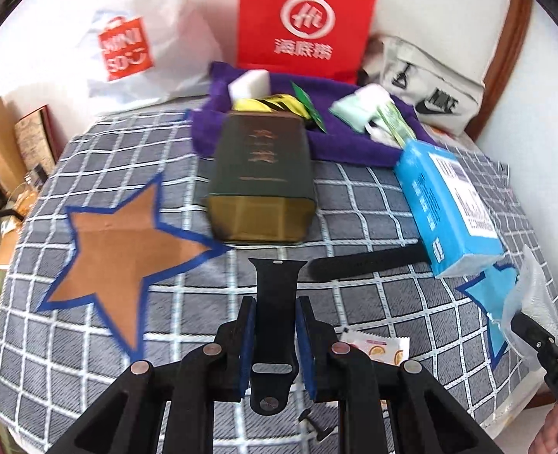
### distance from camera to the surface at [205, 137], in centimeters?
23.9 cm from the camera.

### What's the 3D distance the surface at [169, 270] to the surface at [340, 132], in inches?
About 11.3 in apart.

